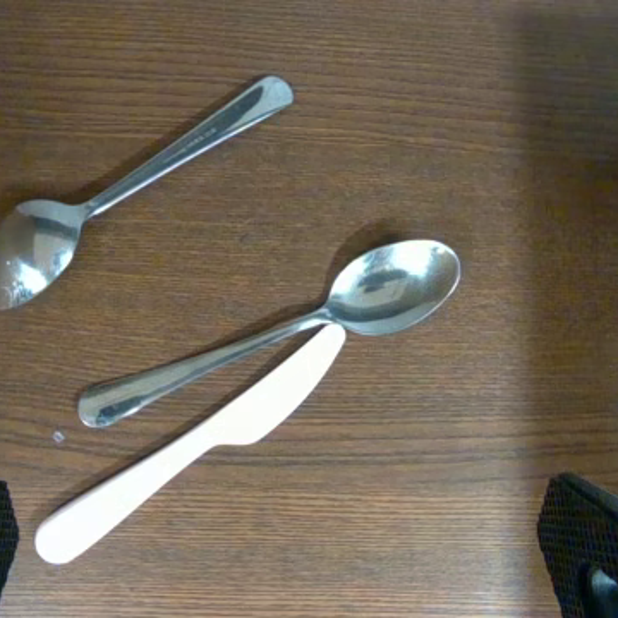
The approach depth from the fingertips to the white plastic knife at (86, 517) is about 0.123 meters.
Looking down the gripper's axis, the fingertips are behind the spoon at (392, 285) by 0.184 meters.
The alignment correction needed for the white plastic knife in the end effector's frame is 0.092 meters to the left and 0.132 meters down.
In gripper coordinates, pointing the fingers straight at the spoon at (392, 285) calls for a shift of 0.055 meters to the right and 0.039 meters down.
